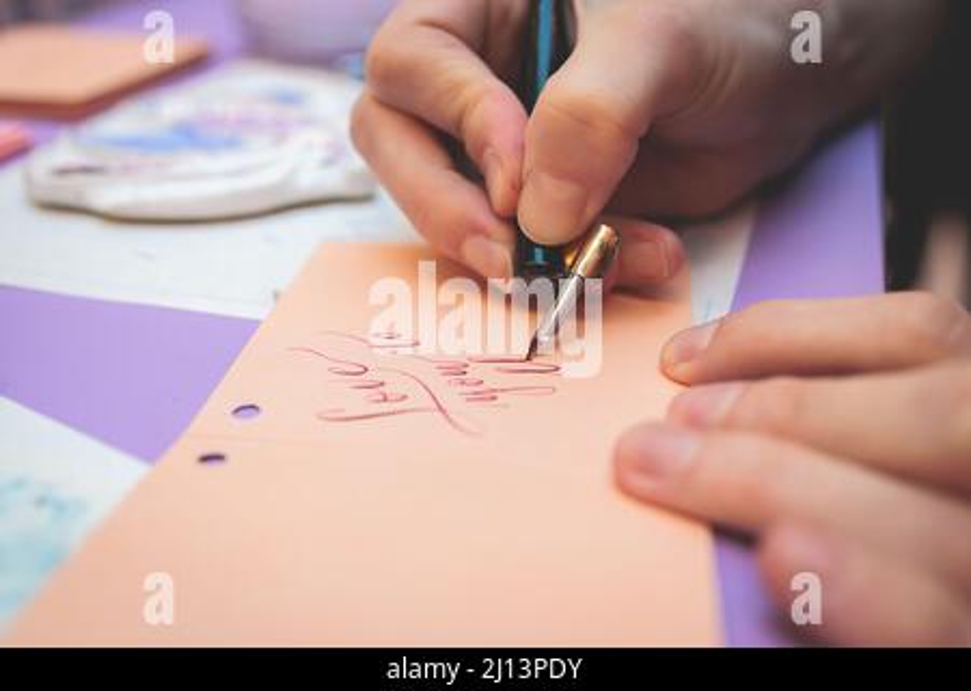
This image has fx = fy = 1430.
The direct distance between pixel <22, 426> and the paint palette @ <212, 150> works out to 0.178 m.
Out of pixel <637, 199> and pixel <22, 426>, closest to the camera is pixel <22, 426>.
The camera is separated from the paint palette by 0.513 m.
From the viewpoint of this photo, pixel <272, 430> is 0.353 m away.
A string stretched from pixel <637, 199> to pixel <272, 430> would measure 0.168 m.
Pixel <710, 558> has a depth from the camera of 0.321 m.
